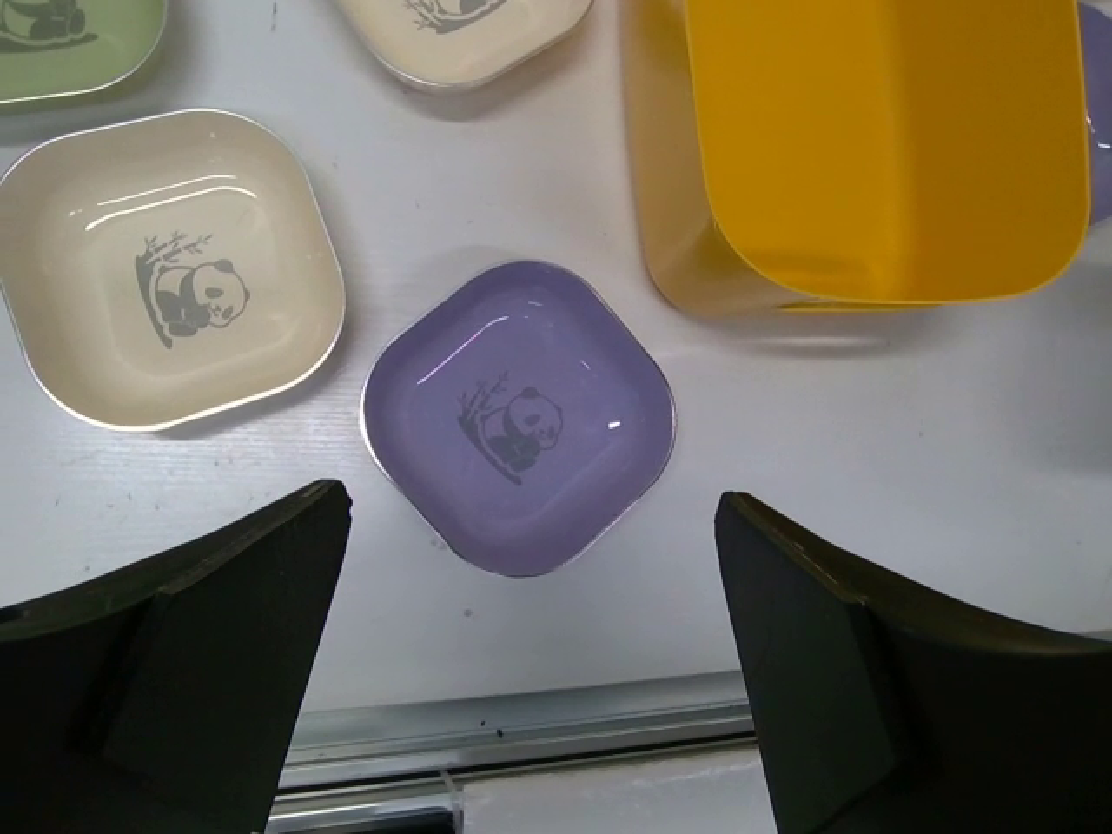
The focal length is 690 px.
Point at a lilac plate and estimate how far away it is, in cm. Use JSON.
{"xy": [518, 412], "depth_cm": 38.1}
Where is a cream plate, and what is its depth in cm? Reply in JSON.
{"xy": [171, 278], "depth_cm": 34.7}
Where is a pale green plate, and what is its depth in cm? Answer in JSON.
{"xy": [63, 47], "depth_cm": 34.1}
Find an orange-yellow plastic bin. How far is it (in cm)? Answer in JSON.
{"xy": [852, 155], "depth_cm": 43.6}
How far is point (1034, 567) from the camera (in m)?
0.45
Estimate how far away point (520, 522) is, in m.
0.38
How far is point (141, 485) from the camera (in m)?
0.34
